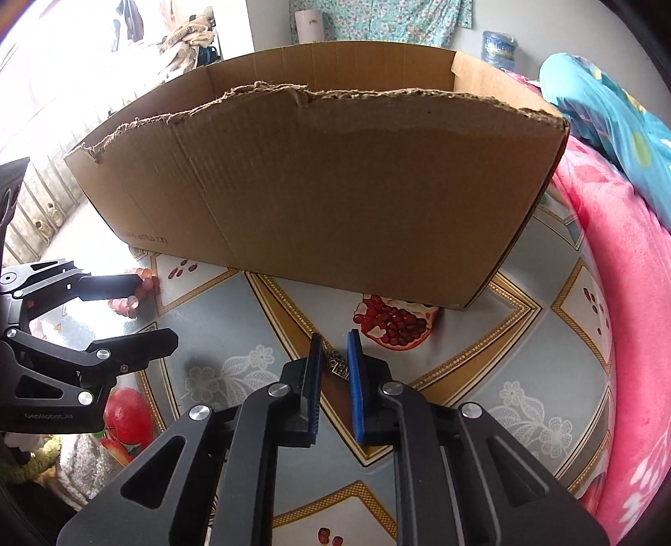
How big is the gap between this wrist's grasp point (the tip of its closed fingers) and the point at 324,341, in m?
0.008

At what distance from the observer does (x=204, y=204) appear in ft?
0.38

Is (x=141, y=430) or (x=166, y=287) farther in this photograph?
(x=166, y=287)

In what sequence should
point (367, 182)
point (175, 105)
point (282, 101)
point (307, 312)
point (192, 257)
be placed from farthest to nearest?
point (175, 105) → point (192, 257) → point (307, 312) → point (367, 182) → point (282, 101)

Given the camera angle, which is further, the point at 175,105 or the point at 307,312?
the point at 175,105

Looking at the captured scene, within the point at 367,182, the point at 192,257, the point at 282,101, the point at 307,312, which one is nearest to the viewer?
the point at 282,101

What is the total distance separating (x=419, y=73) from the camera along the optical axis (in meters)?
0.19

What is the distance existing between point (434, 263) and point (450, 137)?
0.06m

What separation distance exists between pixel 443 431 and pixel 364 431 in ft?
0.08

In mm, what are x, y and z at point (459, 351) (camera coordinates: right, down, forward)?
(68, 39, 123)

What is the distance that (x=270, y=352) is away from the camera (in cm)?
13.2

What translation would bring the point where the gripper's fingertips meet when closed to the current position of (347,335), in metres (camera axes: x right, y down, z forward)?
(0.007, -0.006, 0.006)

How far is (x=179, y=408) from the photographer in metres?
0.11

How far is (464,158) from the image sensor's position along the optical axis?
0.07 metres

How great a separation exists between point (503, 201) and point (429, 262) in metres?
0.05

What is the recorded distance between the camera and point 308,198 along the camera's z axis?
9.6 centimetres

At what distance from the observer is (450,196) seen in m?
0.08

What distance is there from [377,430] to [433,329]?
0.260 feet

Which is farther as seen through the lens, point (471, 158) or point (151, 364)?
point (151, 364)

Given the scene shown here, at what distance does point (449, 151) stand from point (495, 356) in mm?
109

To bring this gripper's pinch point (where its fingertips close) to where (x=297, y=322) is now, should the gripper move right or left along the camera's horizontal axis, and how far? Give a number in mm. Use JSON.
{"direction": "left", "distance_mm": 21}

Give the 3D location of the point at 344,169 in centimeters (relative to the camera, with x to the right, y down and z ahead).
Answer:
(0.4, -3.6, 8.1)

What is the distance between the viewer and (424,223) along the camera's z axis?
91 millimetres

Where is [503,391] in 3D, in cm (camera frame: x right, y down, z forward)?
(8.8, 5.8, 10.3)

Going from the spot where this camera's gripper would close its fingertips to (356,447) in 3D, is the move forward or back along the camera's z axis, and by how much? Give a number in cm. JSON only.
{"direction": "back", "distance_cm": 2.8}

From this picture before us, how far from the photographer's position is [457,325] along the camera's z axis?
13.1 cm

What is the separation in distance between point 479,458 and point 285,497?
0.09 meters
